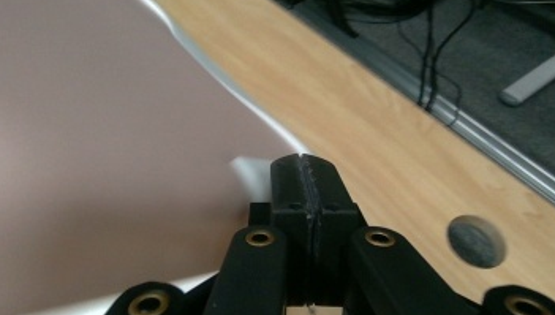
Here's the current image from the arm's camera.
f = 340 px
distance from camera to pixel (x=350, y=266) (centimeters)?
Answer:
7.6 cm.
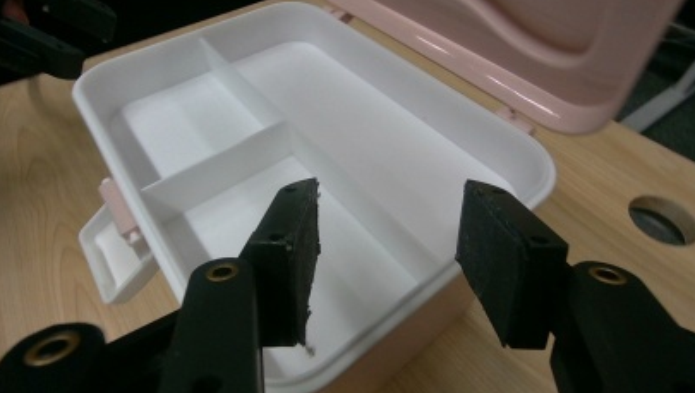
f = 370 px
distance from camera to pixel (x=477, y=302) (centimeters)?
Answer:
25.7 cm.
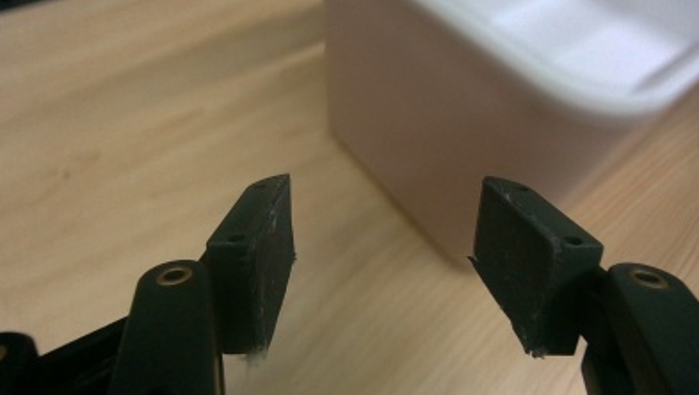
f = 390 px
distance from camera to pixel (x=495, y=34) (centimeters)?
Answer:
12.4 cm.
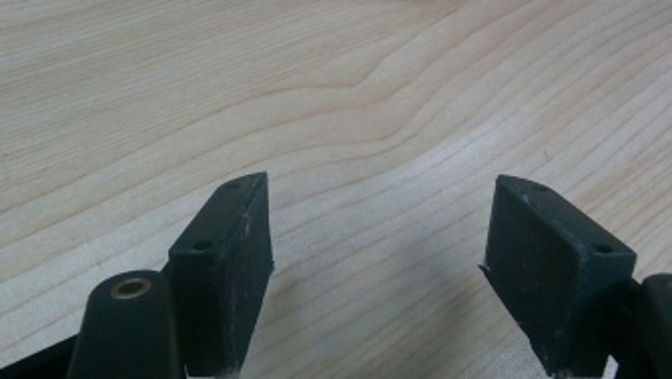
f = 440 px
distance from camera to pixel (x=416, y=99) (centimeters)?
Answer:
14.9 cm.
